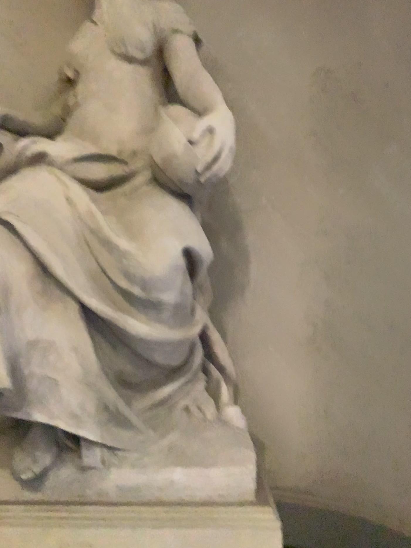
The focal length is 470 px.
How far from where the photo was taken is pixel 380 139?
2457 millimetres

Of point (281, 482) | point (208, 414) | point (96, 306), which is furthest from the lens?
point (281, 482)

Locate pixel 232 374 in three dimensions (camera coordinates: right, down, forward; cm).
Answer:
(16, 58, 271)

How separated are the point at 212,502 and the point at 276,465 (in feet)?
3.21

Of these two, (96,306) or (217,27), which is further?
(217,27)

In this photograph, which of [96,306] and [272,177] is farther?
[272,177]

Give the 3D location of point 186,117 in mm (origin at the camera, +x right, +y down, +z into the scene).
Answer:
(-79, -654, 1963)

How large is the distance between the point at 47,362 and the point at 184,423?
0.72 meters

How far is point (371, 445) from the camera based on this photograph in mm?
2416

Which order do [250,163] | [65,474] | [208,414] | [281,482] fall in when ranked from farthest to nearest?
[250,163], [281,482], [208,414], [65,474]

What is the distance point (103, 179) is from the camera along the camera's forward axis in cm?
210

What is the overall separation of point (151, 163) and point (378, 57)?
56.6 inches

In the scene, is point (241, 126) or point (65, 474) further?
point (241, 126)

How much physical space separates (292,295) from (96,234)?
135 cm

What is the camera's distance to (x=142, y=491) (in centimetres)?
189

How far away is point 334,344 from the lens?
2.61 metres

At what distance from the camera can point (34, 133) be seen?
2913 mm

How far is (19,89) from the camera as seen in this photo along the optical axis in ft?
10.0

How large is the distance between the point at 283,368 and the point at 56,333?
1.45 metres

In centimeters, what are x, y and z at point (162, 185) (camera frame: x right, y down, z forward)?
(-19, -39, 209)

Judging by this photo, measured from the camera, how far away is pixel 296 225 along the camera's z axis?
9.22ft

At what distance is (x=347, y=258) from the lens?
2.59 meters

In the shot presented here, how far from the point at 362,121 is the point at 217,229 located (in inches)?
41.7
